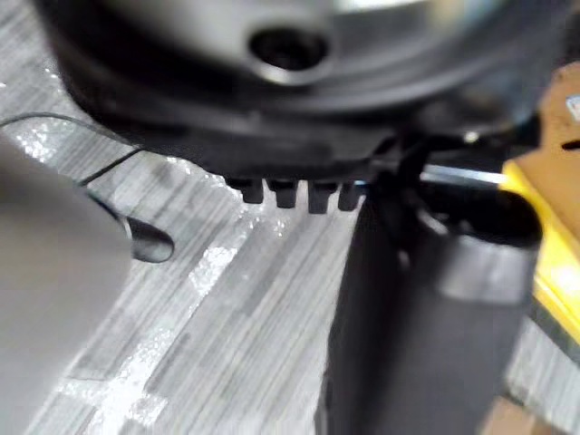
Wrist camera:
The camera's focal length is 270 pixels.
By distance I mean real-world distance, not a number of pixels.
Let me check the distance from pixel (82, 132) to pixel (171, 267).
The 3D distance between pixel (82, 132) and pixel (171, 267) comes to 319 millimeters.
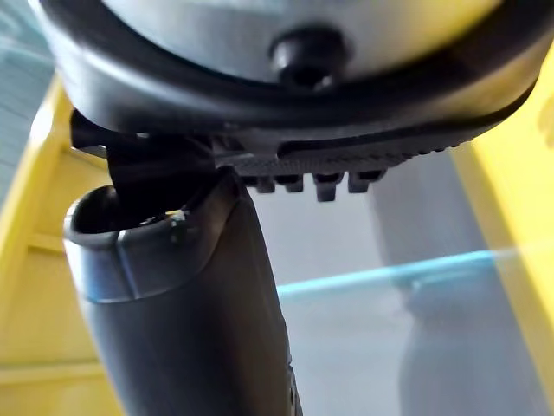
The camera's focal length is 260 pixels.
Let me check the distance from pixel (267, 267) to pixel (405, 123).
The 3D distance between pixel (267, 267) and pixel (405, 123) comes to 53 millimeters.
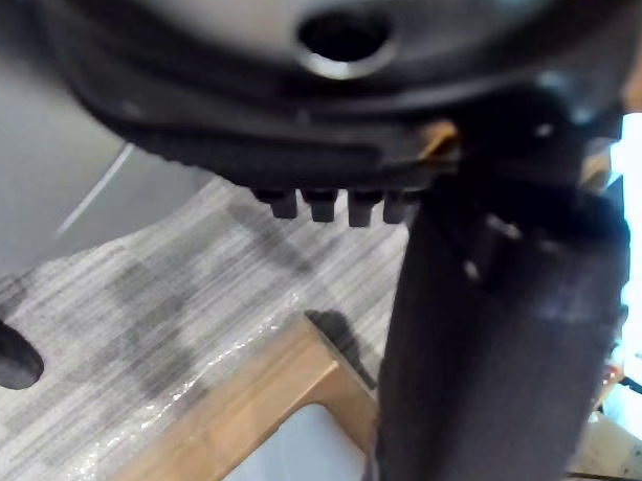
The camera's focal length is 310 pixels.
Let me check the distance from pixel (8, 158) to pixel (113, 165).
The 3D distance between pixel (8, 158) and pixel (113, 165) comes to 27 millimeters.
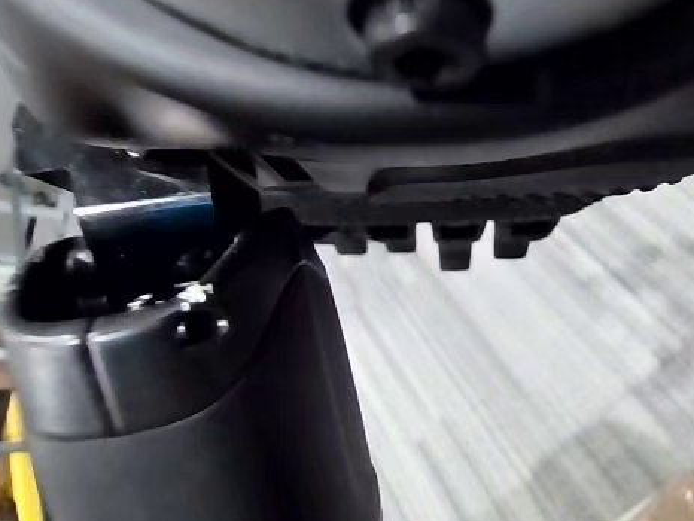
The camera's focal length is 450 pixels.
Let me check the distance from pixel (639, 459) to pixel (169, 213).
The 3D distance between pixel (639, 459) and pixel (169, 213) comes to 717 millimeters.
